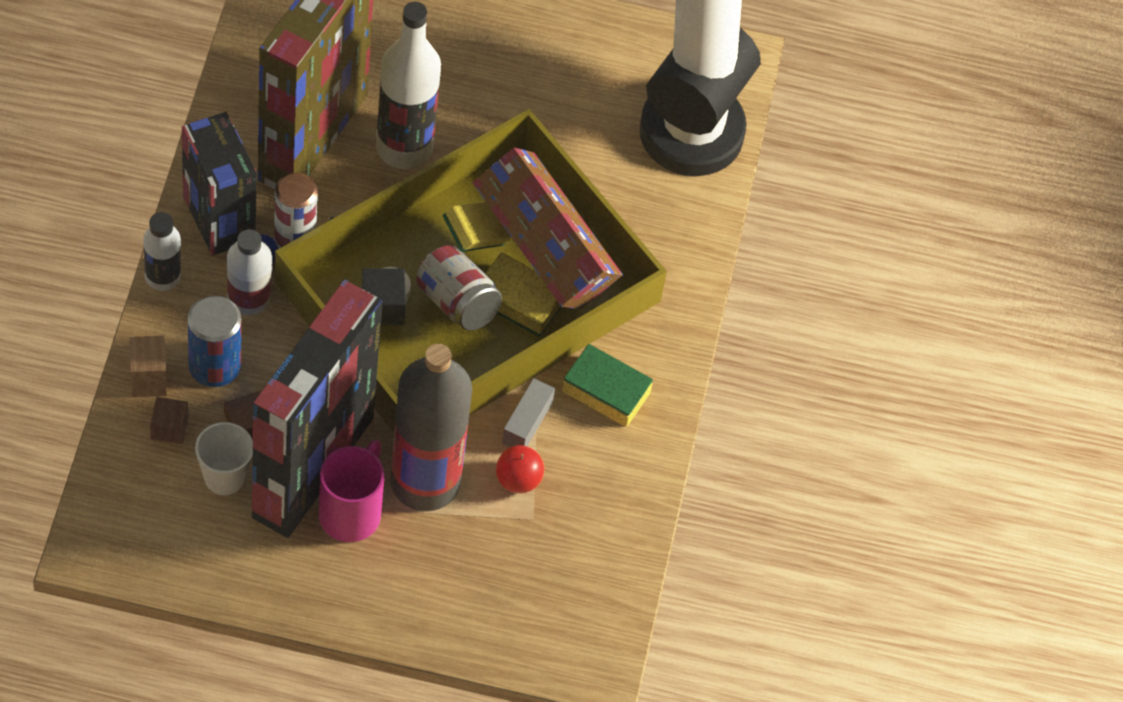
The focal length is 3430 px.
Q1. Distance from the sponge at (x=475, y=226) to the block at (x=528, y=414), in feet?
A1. I get 0.9 ft.

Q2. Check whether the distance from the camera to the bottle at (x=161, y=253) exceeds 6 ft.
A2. yes

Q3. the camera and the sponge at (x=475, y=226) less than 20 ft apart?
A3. yes

